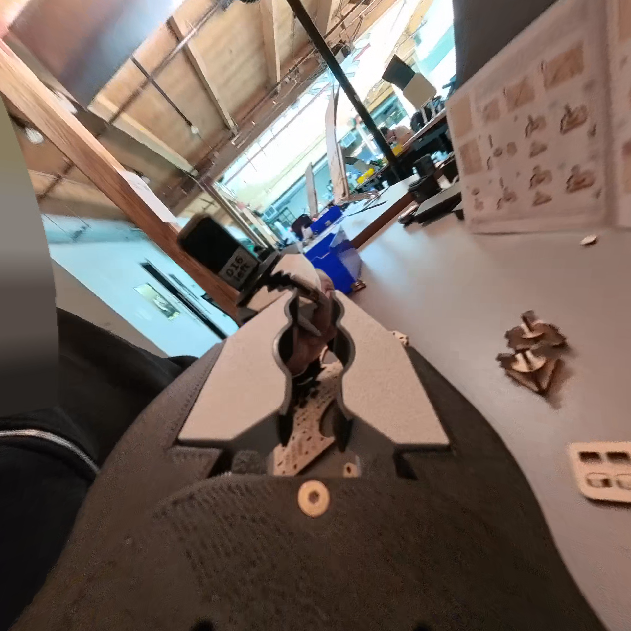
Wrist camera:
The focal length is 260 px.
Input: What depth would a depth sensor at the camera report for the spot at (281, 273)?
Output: It's 0.232 meters away.
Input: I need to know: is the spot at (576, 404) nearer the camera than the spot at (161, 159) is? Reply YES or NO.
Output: YES
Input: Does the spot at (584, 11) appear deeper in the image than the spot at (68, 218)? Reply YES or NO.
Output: NO
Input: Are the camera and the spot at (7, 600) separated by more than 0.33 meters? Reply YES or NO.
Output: NO
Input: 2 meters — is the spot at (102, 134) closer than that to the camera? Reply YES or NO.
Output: NO
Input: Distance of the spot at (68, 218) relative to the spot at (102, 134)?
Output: I get 1.292 meters.
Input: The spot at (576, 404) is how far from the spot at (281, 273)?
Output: Roughly 0.210 meters in a straight line.
